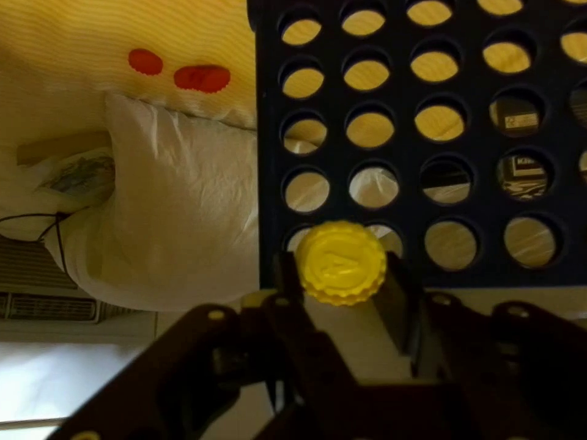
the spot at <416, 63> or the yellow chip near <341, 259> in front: The yellow chip near <341, 259>.
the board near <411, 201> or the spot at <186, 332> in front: The spot at <186, 332>.
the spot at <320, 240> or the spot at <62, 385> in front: The spot at <320, 240>.
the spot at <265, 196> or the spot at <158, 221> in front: The spot at <265, 196>.
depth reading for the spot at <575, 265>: 8.3 in.
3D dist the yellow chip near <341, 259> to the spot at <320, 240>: 0.4 in.
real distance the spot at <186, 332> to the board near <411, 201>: 5.8 in.
